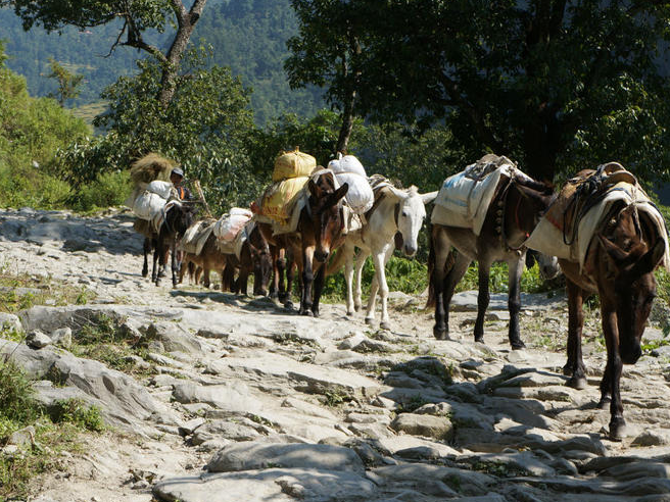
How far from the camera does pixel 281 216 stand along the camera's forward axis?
13.0 metres

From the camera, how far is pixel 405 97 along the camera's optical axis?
1777 centimetres

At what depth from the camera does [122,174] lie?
1322 inches

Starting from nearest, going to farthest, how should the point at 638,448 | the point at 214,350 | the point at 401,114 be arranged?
the point at 638,448
the point at 214,350
the point at 401,114

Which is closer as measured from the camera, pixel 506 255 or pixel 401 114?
pixel 506 255

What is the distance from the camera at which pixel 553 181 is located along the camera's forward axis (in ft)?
60.8

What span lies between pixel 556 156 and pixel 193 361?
12.0 m

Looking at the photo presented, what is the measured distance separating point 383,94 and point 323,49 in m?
3.75

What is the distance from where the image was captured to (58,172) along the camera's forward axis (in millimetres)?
38781

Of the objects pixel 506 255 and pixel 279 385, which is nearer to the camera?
pixel 279 385

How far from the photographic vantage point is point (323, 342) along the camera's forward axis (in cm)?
972

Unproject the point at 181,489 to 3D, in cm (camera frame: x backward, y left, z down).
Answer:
(-494, 93, 145)

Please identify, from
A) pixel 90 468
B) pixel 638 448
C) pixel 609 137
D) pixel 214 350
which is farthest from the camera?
pixel 609 137

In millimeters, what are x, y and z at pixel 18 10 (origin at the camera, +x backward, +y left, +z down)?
(-26346, 10272, -7817)

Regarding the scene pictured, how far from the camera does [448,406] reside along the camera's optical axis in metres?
7.58

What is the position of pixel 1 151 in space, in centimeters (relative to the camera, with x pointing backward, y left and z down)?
(-4006, 1644, -491)

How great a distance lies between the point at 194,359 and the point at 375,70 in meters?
11.4

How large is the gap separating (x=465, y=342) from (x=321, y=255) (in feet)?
8.61

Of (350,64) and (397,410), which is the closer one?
(397,410)

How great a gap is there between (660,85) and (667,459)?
13.5m

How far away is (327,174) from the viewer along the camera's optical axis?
40.7ft

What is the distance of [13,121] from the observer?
45.1m

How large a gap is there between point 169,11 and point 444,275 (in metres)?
18.9
